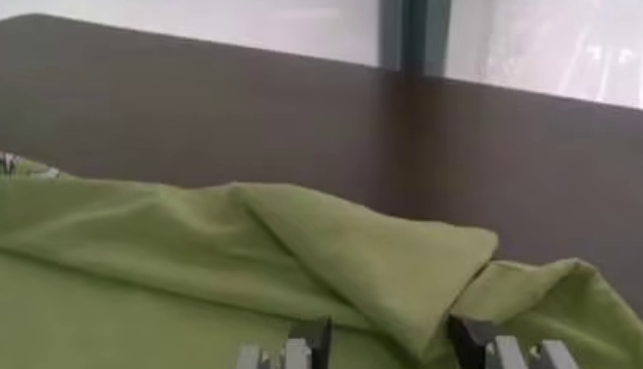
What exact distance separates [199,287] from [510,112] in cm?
32.0

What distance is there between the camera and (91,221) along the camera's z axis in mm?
312

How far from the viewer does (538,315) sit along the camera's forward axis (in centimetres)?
25.8

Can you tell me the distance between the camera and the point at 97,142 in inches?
17.85

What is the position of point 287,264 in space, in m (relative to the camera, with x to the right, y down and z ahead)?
(-0.018, 0.043, 0.284)

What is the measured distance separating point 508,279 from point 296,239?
0.370ft

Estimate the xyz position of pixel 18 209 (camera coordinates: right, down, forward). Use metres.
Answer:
(-0.181, 0.015, 0.329)

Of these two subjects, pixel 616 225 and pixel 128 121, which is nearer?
pixel 616 225

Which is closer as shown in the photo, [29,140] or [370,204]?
[370,204]

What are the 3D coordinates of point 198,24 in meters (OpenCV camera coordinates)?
(-0.202, -0.264, 0.903)

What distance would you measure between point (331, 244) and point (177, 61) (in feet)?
1.399

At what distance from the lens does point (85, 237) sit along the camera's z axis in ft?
1.021

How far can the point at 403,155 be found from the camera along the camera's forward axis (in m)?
0.408

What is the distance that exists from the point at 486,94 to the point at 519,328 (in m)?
0.295

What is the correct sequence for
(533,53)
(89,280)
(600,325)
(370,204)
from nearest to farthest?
(600,325) → (89,280) → (370,204) → (533,53)

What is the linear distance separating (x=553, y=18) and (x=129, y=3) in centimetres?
70.0

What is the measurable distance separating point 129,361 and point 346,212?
0.126m

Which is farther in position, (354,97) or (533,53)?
(533,53)

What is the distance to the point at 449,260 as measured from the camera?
0.265 metres

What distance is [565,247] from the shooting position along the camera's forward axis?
30.3 cm

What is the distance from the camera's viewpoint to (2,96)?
553mm

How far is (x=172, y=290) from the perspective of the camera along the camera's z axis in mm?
281

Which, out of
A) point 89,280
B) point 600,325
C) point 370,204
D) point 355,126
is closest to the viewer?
point 600,325
